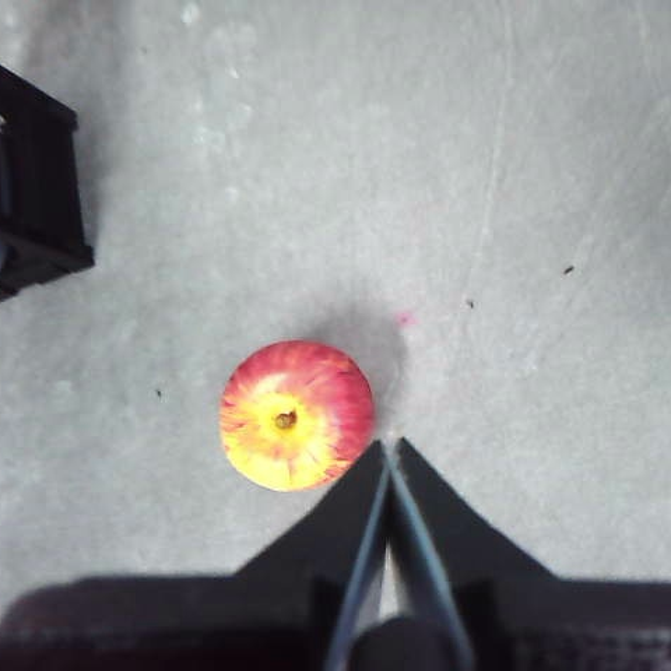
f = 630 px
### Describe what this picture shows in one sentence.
A red and yellow apple sits on a grey surface near the tips of a dark gripper, with part of a black object at the left edge.

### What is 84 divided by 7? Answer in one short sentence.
84 divided by 7 is 12.

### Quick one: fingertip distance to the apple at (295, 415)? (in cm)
About 16.9 cm

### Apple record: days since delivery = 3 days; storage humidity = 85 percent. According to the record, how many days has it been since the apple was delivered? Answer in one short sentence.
It has been 3 days since the apple was delivered.

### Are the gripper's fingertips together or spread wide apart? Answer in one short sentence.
The gripper's fingertips are close together.

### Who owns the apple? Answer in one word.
Unknown

